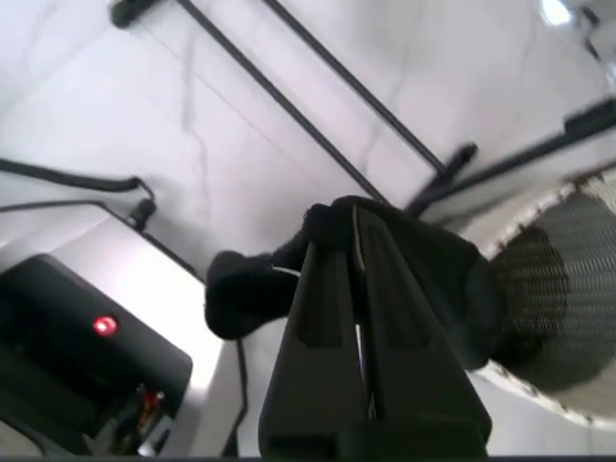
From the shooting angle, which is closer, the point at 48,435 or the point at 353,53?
the point at 48,435

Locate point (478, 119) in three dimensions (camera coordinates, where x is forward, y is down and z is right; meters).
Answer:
(1.031, -0.278, 0.424)

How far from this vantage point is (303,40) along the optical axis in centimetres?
93.8

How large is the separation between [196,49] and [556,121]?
3.031ft

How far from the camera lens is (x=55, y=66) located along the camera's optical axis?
31.49 inches

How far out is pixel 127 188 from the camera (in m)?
0.76

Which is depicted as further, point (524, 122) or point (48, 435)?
point (524, 122)

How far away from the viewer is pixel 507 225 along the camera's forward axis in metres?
0.51

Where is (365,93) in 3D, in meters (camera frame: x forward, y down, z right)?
(0.954, -0.317, 0.130)

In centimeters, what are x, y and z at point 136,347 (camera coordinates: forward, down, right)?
(56.5, 15.8, -23.4)

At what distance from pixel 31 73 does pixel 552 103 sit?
1218mm

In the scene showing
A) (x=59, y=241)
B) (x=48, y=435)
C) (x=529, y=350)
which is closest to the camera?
(x=48, y=435)

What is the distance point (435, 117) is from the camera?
3.288 ft

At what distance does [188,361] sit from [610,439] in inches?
43.16

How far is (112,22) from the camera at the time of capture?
0.83m

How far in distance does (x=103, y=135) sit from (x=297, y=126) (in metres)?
0.39

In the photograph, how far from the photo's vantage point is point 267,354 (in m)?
0.84

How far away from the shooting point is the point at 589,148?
1.11 metres

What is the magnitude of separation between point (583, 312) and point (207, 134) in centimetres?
83.4

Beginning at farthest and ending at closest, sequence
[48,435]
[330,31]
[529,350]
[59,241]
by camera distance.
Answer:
[330,31], [529,350], [59,241], [48,435]

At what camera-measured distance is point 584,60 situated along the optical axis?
1132 millimetres

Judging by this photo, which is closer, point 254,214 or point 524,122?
point 254,214

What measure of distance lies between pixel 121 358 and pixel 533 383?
0.65m
